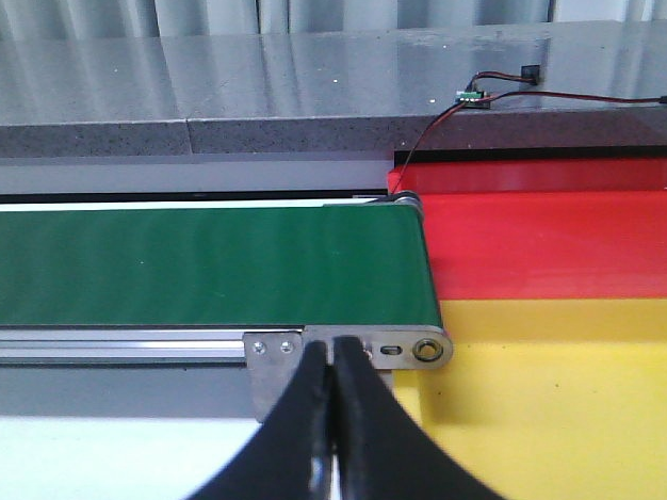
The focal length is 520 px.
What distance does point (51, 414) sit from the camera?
1.111 ft

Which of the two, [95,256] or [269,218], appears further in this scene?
[269,218]

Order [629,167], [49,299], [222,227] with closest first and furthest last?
[49,299]
[222,227]
[629,167]

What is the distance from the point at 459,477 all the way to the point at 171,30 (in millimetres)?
1175

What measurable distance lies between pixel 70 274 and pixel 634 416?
36.0cm

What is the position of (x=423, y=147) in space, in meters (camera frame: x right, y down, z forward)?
(0.095, -0.108, 0.553)

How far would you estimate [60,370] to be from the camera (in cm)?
37.0

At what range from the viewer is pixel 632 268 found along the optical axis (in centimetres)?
44.3

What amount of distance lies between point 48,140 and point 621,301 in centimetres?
57.5

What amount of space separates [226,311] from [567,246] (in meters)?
0.326

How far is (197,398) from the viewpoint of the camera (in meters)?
0.344

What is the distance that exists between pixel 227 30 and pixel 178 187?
584 millimetres

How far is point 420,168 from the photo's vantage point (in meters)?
0.574

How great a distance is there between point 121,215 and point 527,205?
397 mm

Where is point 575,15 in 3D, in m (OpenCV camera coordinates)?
(0.486, -0.471, 1.057)

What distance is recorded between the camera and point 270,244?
1.218 feet

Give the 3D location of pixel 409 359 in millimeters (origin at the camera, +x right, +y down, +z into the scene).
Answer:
(42, 60, 292)

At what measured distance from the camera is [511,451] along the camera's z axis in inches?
11.67

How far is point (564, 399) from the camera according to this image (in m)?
0.327

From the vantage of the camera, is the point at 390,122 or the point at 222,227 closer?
the point at 222,227

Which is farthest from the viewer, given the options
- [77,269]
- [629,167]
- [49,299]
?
[629,167]

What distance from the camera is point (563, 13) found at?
1058mm
